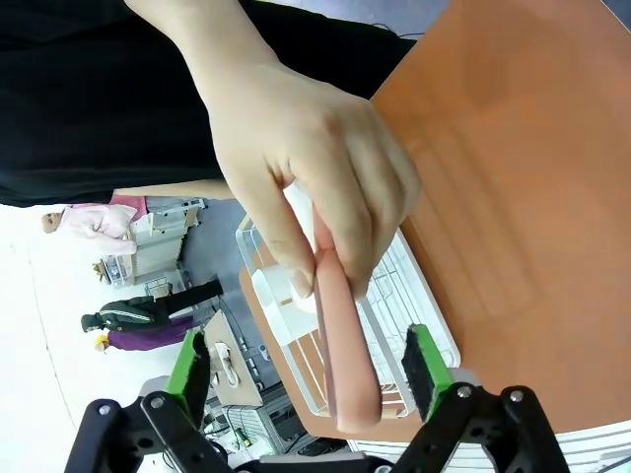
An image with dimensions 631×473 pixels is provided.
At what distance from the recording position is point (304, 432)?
1.986 meters

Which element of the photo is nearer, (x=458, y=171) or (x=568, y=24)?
(x=568, y=24)

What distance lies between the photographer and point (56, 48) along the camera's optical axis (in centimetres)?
30.3

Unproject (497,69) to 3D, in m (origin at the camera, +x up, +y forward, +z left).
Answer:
(0.214, 0.366, -0.222)

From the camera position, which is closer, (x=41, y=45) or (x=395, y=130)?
(x=41, y=45)

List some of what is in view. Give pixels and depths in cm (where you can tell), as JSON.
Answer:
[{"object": "rack", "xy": [394, 286], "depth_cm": 61.0}, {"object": "roller", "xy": [345, 365]}]

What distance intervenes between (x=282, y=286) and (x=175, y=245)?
5032 mm

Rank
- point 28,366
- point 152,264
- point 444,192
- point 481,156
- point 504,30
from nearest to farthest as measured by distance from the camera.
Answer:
point 504,30
point 481,156
point 444,192
point 28,366
point 152,264

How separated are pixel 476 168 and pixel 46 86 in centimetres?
55.8

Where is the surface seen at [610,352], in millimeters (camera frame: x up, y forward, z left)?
(-131, 314, -356)

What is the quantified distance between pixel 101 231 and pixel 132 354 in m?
2.877

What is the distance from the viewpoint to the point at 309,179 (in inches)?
7.81

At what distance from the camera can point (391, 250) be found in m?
0.600

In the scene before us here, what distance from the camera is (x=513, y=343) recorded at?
1.434 feet

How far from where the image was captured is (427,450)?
79 millimetres

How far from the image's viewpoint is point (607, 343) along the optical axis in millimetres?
317

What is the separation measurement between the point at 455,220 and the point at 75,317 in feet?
18.937

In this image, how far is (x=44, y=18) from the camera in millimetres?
268
